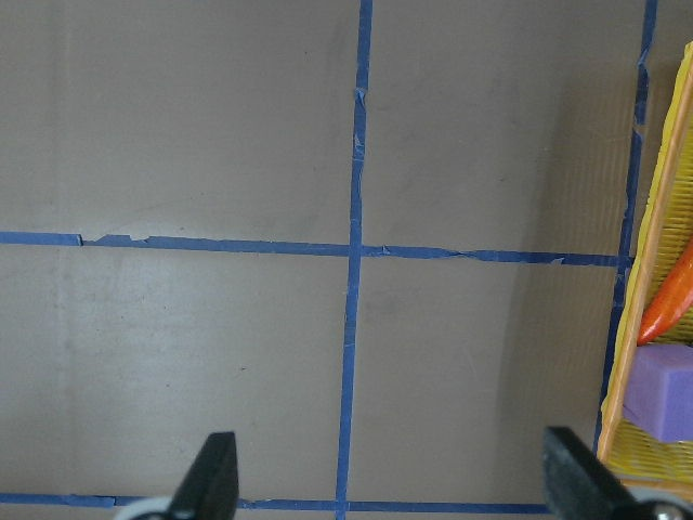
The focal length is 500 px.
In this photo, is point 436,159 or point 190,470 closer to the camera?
point 190,470

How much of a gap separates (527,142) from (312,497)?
37.1 cm

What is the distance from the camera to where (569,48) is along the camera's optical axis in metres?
0.413

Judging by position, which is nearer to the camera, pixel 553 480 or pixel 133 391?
pixel 553 480

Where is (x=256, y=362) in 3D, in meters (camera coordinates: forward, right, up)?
(0.441, -0.085, -0.093)

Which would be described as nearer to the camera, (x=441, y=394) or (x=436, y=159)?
(x=436, y=159)

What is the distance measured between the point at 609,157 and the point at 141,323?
426 millimetres

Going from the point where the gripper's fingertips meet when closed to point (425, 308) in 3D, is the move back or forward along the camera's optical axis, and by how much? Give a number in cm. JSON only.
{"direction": "forward", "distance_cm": 28.0}

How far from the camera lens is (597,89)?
0.419m

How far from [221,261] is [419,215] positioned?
174 millimetres

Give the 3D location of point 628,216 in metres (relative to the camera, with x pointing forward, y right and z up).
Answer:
(0.435, 0.240, 0.035)

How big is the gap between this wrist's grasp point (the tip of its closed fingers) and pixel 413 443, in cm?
32.0

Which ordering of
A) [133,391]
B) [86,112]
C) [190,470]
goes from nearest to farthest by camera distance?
1. [190,470]
2. [86,112]
3. [133,391]

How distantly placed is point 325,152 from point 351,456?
0.896 feet

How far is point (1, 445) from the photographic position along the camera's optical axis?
44.2cm

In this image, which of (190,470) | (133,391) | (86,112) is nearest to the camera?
(190,470)

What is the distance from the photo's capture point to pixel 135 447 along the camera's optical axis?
44.7cm

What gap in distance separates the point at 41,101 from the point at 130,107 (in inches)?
2.80

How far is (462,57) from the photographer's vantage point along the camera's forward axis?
1.350 ft

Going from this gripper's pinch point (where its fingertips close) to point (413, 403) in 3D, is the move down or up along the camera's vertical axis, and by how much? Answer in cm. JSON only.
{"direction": "down", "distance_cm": 7.3}

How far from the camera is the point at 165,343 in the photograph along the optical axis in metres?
0.435

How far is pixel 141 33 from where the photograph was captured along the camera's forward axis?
0.399 m

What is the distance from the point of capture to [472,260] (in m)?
0.436

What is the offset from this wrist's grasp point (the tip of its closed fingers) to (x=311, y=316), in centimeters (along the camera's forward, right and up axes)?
(27.8, -4.7, 0.7)

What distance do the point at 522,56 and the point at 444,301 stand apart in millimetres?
215

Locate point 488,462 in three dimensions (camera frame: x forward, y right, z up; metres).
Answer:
(0.462, 0.126, -0.190)

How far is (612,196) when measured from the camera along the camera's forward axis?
433 millimetres
